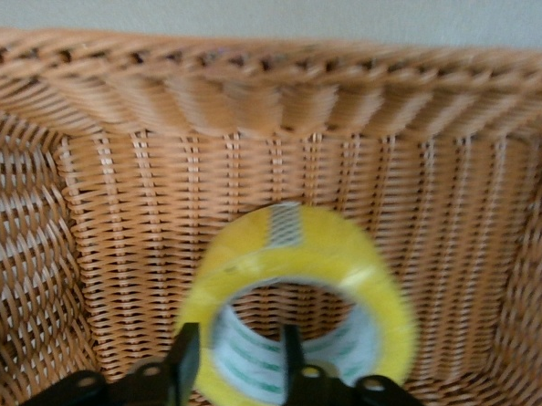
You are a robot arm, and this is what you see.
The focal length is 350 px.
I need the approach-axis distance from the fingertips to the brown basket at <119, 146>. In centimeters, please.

3.2 centimeters.

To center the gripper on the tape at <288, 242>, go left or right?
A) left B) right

B) right

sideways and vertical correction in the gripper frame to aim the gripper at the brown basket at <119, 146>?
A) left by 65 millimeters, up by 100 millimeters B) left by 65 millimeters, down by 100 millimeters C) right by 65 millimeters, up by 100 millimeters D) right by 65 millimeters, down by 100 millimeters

A) left by 65 millimeters, up by 100 millimeters

